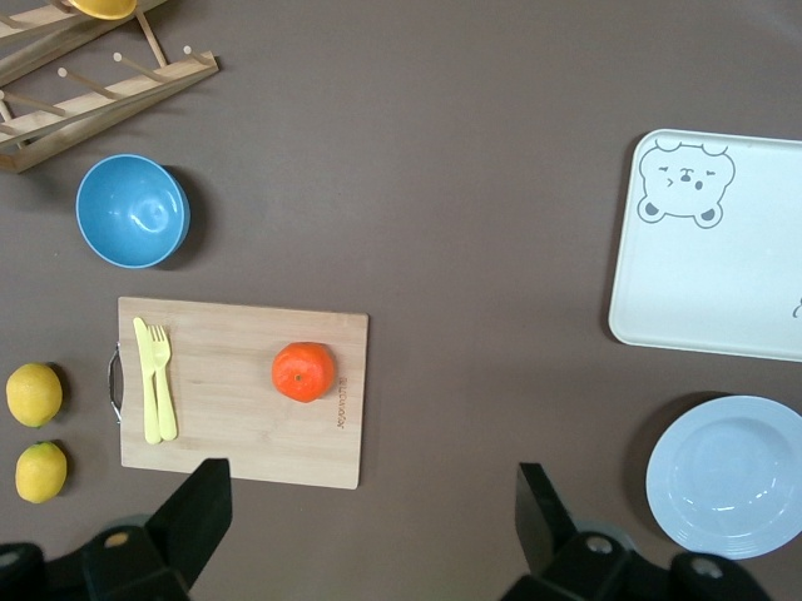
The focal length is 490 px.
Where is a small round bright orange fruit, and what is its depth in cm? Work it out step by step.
Location: (305, 369)
Edge pixels: (272, 372), (335, 372)
Span in pixels = 335 - 272 = 63 px
True span ≈ 7.5 cm
Distance from the camera = focal length * true span / span in pixels = 490 * 7.5 / 63 = 58.3 cm
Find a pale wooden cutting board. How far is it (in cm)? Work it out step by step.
Location: (277, 438)
Edge pixels: (125, 384), (362, 401)
Span in pixels = sqrt((362 - 125)^2 + (401 - 384)^2) = 238 px
True span ≈ 32.5 cm
Distance from the camera = focal length * true span / span in pixels = 490 * 32.5 / 238 = 66.9 cm
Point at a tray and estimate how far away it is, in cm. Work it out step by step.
Location: (708, 269)
Edge pixels: (704, 351), (724, 135)
Span in pixels = sqrt((724 - 704)^2 + (351 - 135)^2) = 217 px
True span ≈ 26.8 cm
Distance from the camera = focal length * true span / span in pixels = 490 * 26.8 / 217 = 60.5 cm
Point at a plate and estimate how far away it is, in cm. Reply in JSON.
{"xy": [724, 466], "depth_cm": 63.0}
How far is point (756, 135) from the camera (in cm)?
58.7
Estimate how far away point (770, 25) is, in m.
0.57
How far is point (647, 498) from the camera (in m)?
0.65
